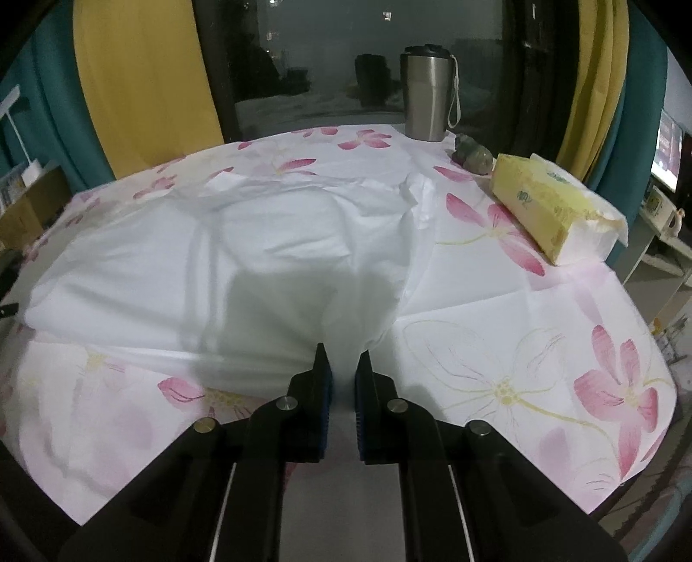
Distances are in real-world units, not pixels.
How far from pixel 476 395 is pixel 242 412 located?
0.386 feet

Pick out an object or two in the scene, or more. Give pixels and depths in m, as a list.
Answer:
- cup [426, 104]: 0.335 m
- tissue pack [557, 211]: 0.152 m
- flowered sheet [541, 346]: 0.127 m
- white garment [268, 260]: 0.173 m

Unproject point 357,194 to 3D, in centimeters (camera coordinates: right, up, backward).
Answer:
(1.2, 8.5, -23.5)

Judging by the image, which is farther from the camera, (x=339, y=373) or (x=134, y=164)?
(x=134, y=164)

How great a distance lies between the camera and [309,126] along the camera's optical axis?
0.627m

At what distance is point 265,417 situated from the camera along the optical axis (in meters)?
0.070

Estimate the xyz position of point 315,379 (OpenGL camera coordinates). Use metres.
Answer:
(-0.011, -0.034, -0.094)

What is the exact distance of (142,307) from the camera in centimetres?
15.2

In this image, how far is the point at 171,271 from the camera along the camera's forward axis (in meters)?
0.177

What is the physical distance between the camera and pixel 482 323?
0.142m

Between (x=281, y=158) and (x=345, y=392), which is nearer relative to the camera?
(x=345, y=392)

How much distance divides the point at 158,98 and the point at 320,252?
527mm

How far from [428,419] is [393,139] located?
0.427m

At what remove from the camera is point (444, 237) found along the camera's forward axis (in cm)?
19.7

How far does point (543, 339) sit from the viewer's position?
129mm

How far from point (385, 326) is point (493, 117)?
35.87 inches

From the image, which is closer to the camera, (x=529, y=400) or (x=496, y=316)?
(x=529, y=400)

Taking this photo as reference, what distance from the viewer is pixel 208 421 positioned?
66mm
